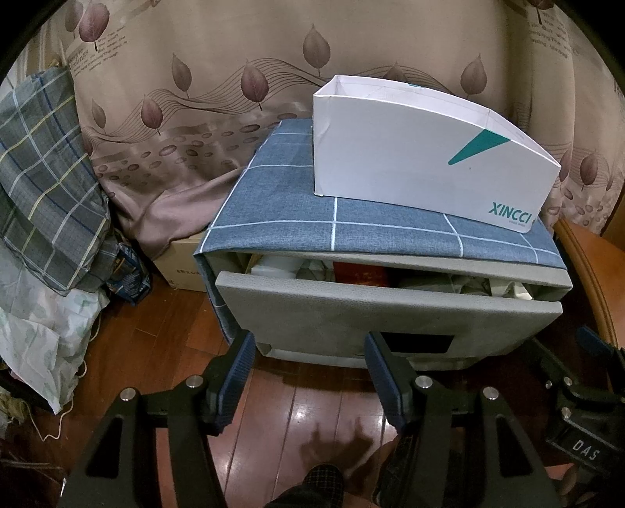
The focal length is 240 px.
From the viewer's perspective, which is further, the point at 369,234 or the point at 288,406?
the point at 288,406

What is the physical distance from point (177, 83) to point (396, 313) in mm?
581

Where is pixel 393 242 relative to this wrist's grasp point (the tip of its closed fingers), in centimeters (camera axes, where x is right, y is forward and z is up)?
(7.6, 7.7, 5.8)

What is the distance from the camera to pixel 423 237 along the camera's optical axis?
20.9 cm

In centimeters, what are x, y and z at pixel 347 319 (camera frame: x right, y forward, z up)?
(3.9, 23.7, -5.2)

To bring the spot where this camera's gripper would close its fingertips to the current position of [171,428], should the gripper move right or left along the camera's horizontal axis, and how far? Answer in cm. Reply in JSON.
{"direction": "left", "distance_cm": 4.0}

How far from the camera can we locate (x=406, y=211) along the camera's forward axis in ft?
0.786

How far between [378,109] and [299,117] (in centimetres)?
37.5

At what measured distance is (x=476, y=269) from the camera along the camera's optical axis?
0.197 m

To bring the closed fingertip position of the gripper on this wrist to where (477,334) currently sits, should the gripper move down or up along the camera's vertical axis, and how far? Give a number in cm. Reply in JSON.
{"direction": "down", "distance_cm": 4.6}

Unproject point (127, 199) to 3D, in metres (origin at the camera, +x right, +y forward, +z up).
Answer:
(-0.580, 0.584, 0.223)

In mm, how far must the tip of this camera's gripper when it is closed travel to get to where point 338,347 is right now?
183

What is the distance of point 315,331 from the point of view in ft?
0.883

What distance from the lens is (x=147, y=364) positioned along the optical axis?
22.76 inches

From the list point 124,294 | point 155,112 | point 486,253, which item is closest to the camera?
point 486,253

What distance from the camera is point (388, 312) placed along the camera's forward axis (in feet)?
0.711

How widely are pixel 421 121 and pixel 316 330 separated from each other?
243 mm

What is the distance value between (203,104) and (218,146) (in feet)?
0.407

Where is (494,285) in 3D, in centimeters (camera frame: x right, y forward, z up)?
(22.1, 22.3, -2.0)

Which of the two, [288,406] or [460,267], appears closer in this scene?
[460,267]

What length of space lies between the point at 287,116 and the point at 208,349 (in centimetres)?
64.8

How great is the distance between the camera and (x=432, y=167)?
0.653 ft

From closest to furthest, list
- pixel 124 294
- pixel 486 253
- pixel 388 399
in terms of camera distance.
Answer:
pixel 388 399, pixel 486 253, pixel 124 294

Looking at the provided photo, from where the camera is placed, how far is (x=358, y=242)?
0.685 feet

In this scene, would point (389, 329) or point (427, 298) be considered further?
point (389, 329)

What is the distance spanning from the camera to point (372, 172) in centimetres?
22.3

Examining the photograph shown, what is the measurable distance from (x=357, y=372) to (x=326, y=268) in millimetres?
379
